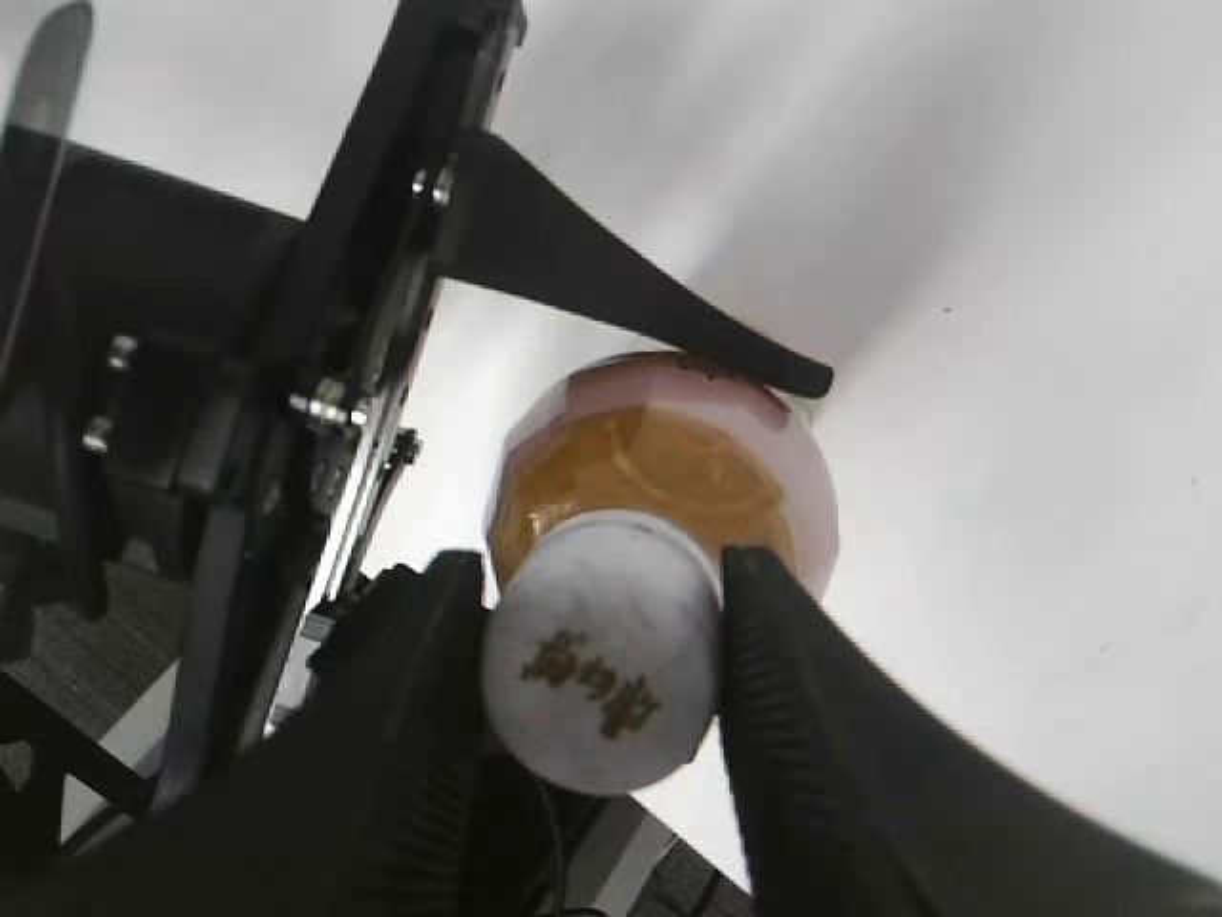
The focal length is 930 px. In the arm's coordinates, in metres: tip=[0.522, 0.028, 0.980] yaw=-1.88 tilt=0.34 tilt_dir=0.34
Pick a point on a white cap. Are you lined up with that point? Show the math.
White cap: pixel (602, 660)
Where the gripper would land: (606, 619)
Error right in the image ≈ 0.001 m
Error up in the image ≈ -0.001 m
Image right, in the arm's axes = (cos(yaw), sin(yaw)) = (cos(-1.88), sin(-1.88)) = (-0.304, -0.953)
Image up, in the arm's axes = (-sin(yaw), cos(yaw)) = (0.953, -0.304)
Move = error right · image right + error up · image up = 0.001 · (-0.304, -0.953) + (-0.001) · (0.953, -0.304) = (-0.001, -0.001) m
Goal = tip + move = (0.522, 0.028) + (-0.001, -0.001) = (0.521, 0.027) m
Length of the move = √((-0.001)² + (-0.001)²) = 0.001 m
Lined up (within 0.02 m)? 0.001 < 0.02, so yes
